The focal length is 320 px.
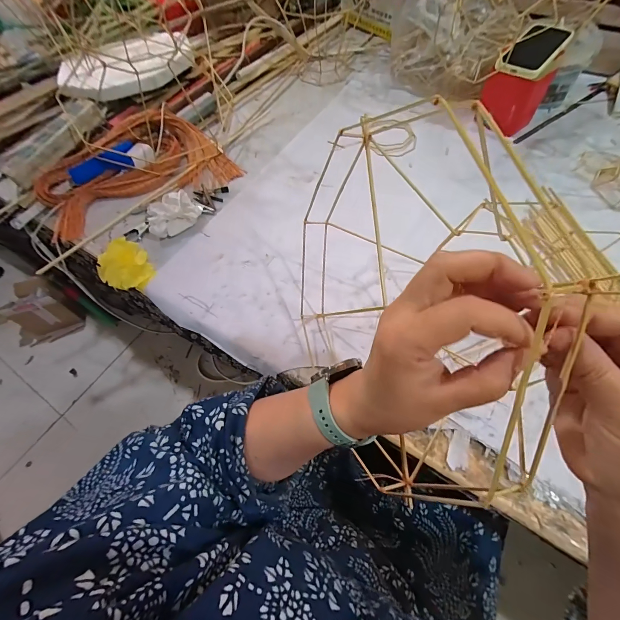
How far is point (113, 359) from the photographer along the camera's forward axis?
1333mm

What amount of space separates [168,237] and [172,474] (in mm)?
451

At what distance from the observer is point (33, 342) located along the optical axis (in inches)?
56.36

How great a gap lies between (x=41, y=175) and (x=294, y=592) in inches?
32.77

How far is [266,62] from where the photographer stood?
0.86m

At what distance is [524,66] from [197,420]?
0.76m

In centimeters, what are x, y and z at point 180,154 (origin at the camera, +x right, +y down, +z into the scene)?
(-28.7, -34.5, 70.8)

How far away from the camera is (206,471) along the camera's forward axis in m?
0.27

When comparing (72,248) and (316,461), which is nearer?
(316,461)

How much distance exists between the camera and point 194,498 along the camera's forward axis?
0.789ft

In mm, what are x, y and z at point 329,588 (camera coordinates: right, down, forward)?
(16, 218, 250)

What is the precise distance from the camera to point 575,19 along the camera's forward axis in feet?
2.16

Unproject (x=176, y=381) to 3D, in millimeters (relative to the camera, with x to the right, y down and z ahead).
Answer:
(-537, 288, 1288)

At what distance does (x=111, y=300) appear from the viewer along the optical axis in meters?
1.28

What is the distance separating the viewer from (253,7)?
0.86 m

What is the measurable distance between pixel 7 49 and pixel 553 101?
1.60m

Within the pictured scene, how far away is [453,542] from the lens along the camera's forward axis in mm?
408

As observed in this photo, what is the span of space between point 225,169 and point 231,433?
0.60m

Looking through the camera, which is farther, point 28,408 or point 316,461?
point 28,408

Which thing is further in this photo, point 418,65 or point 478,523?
point 418,65

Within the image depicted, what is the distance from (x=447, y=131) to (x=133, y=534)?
2.757 feet

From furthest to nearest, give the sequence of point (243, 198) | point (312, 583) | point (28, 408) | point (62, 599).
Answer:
point (28, 408)
point (243, 198)
point (312, 583)
point (62, 599)

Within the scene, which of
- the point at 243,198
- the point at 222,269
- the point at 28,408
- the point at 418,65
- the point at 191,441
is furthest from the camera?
the point at 28,408
